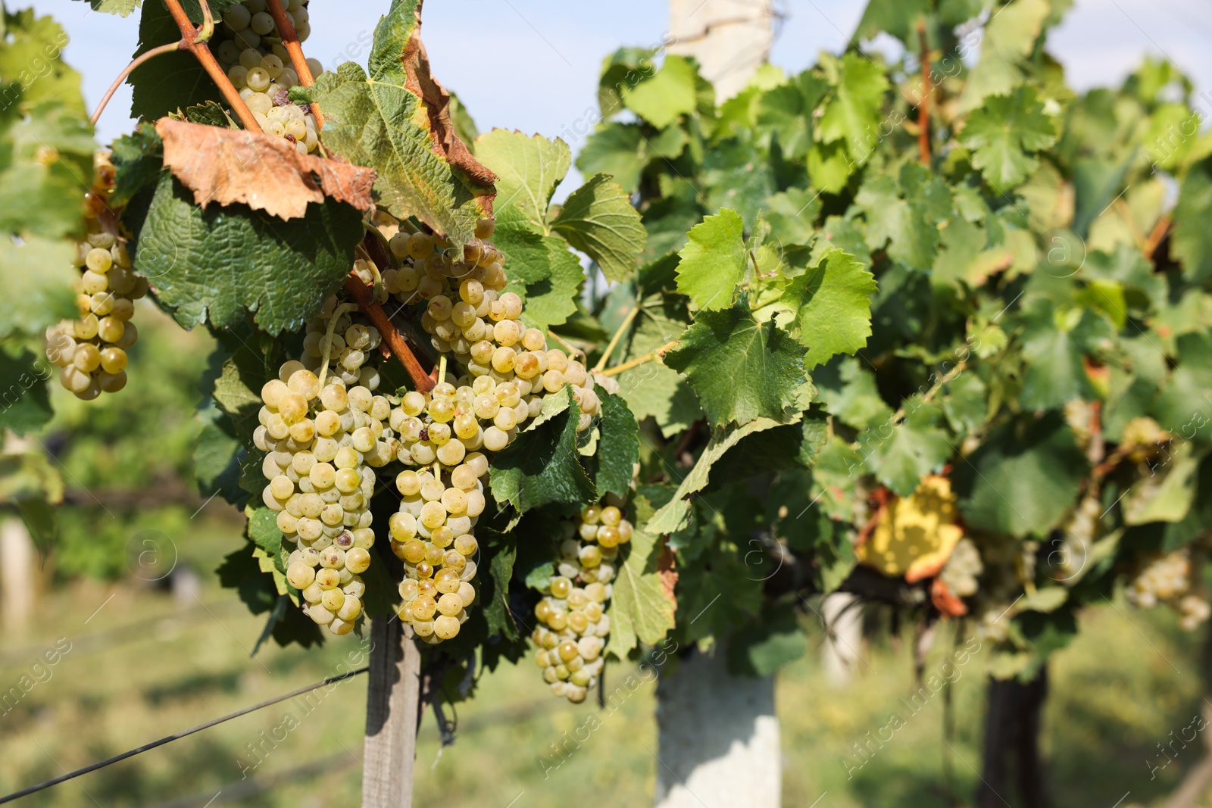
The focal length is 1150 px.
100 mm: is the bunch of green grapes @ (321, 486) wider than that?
no

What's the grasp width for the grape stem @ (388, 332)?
I'd estimate 8 mm.

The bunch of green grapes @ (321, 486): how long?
around 140 mm

